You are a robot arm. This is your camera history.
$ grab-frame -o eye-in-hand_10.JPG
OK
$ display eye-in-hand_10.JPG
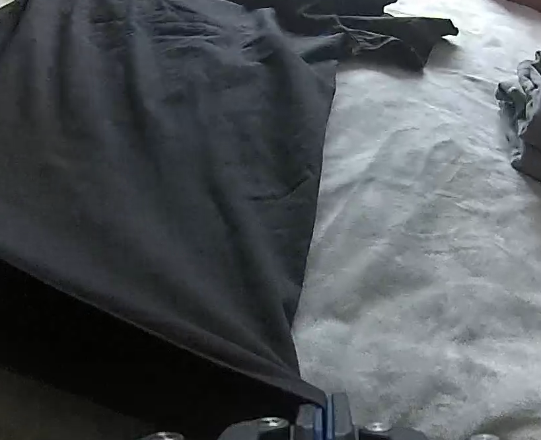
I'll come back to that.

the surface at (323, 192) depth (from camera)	29.5 cm
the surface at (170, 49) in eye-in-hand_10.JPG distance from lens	42.2 cm
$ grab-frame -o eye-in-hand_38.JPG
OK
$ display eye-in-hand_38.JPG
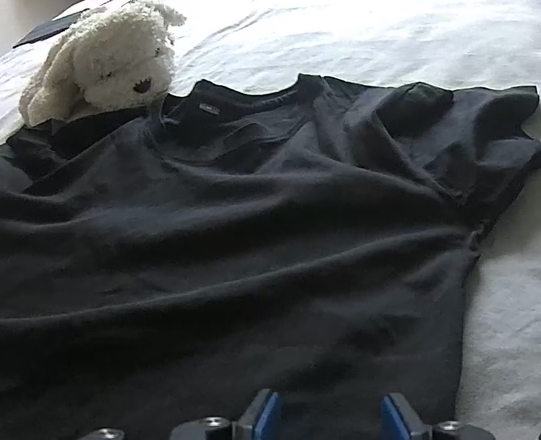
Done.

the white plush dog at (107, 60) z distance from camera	53.6 cm
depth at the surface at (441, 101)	36.3 cm
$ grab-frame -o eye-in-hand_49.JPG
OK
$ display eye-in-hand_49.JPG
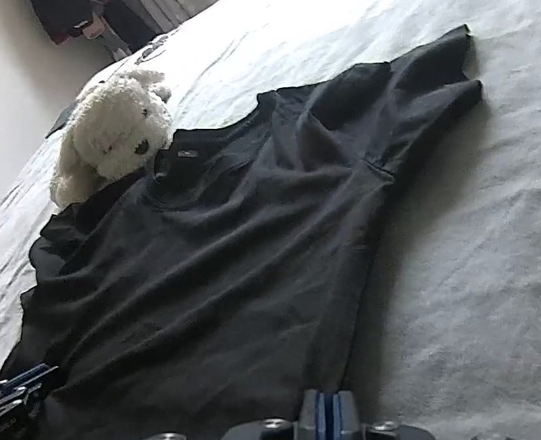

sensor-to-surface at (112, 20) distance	258.7 cm
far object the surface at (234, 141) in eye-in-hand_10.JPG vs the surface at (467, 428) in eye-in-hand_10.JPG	the surface at (234, 141) in eye-in-hand_10.JPG
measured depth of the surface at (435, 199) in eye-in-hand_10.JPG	30.7 cm
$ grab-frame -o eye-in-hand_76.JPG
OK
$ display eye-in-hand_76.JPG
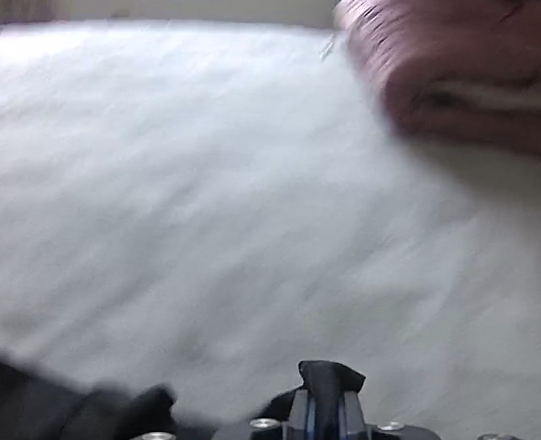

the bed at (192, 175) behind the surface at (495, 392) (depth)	19.7 cm
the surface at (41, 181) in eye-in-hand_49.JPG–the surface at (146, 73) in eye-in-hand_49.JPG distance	66.7 cm
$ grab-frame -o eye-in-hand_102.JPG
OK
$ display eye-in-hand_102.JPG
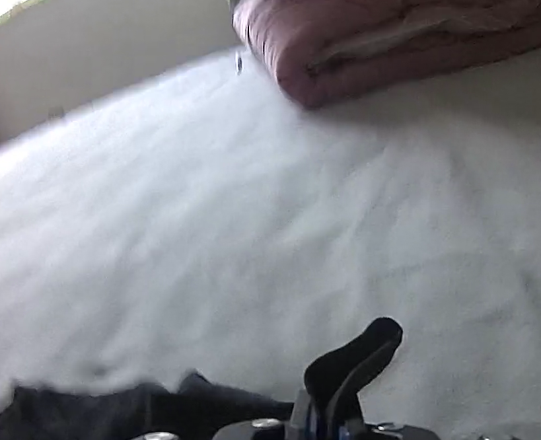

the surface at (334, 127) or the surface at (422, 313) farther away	the surface at (334, 127)
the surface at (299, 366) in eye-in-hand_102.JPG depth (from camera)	24.1 cm
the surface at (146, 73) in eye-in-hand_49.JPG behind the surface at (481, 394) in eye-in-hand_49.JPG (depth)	48.9 cm
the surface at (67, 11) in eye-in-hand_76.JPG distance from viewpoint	211.6 cm
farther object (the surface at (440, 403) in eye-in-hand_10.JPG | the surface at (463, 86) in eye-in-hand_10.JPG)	the surface at (463, 86) in eye-in-hand_10.JPG
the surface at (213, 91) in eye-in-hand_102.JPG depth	86.6 cm
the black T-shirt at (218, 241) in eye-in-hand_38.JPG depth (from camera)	30.3 cm
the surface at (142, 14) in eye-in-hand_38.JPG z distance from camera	53.6 cm
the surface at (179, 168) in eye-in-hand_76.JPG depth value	42.5 cm
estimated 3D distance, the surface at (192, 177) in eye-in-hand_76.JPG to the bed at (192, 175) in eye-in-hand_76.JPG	0.4 cm
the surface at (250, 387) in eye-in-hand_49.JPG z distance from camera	23.2 cm
